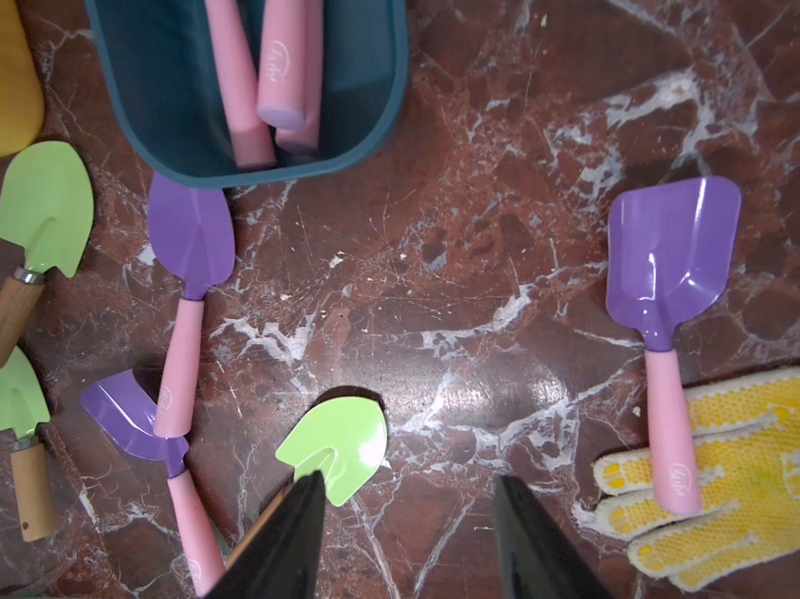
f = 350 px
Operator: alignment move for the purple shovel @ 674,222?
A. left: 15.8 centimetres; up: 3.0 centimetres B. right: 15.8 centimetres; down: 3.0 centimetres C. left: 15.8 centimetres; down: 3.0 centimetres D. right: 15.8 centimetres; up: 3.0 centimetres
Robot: D
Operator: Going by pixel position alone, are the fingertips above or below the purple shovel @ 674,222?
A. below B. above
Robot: A
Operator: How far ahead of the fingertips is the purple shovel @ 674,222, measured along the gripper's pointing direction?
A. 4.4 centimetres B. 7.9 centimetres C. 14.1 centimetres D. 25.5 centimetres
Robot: C
